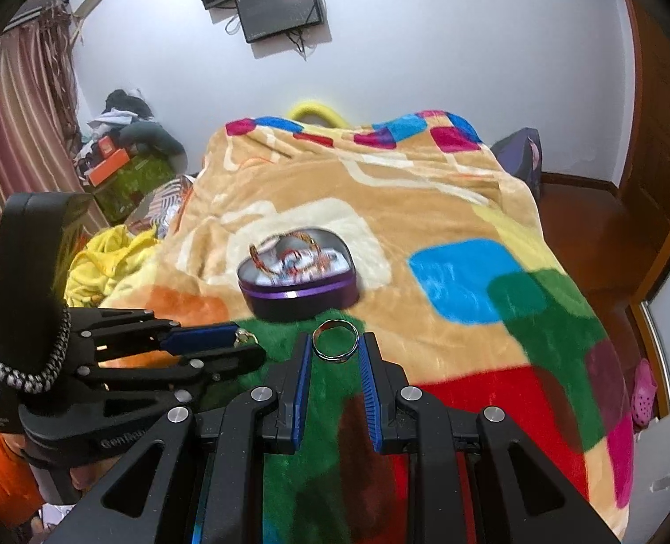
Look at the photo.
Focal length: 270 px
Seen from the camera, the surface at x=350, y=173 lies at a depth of 14.6 inches.
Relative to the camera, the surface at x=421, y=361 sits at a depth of 6.3 inches.
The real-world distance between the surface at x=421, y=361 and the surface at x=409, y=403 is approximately 3.7 inches.
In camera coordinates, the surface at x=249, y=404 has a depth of 2.8 inches.
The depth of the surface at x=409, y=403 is 2.9 inches.
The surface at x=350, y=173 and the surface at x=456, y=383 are 12.2 inches apart.
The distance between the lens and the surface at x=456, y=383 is 5.7 inches.
